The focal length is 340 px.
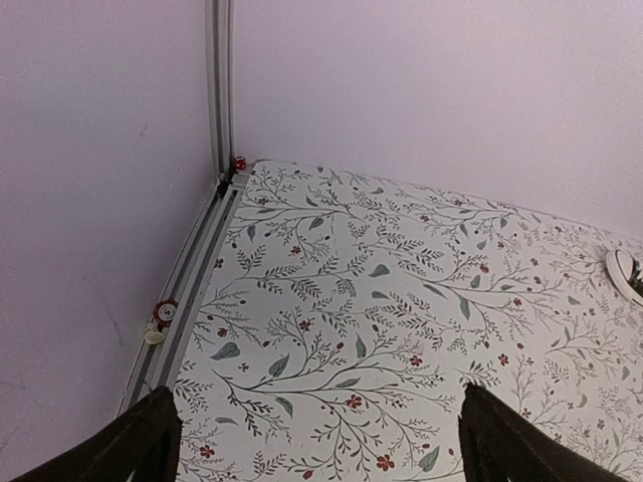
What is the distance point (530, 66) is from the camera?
407mm

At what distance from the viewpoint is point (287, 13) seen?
1.333 ft

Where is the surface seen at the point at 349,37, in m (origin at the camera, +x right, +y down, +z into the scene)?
(0.043, -0.280, 0.426)

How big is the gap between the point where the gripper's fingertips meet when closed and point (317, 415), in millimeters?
267

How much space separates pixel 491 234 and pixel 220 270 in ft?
1.45

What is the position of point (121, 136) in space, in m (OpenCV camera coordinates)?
(-0.190, -0.097, 0.283)

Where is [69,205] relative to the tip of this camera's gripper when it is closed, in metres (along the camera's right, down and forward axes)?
(-0.203, -0.077, 0.134)

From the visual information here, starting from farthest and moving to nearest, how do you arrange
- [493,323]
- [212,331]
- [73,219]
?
[493,323]
[212,331]
[73,219]

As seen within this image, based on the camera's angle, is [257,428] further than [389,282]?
No

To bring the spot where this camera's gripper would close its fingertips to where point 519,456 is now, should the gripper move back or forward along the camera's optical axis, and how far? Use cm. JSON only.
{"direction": "back", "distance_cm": 3.6}

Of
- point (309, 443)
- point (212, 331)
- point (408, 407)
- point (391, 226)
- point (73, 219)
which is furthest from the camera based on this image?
point (391, 226)

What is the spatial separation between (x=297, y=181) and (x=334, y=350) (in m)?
0.30

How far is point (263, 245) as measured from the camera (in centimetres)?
46.7

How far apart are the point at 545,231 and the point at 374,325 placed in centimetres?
42.0

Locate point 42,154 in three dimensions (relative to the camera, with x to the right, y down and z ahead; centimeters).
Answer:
(-19.7, -5.9, 18.5)

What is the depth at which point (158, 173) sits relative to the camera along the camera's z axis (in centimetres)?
37.8

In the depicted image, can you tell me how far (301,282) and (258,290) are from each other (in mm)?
56

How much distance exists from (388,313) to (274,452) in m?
0.22

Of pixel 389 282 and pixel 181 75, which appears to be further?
pixel 389 282

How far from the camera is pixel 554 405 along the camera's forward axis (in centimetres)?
34.0

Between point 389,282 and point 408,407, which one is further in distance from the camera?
point 389,282

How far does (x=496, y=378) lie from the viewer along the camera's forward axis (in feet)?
1.20

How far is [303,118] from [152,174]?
10.56 inches

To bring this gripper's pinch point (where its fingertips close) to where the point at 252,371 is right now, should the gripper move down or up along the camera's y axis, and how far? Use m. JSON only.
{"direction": "down", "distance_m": 0.095}

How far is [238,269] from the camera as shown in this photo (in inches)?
17.15

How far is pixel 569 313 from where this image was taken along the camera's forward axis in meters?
0.44

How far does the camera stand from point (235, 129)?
0.56 meters
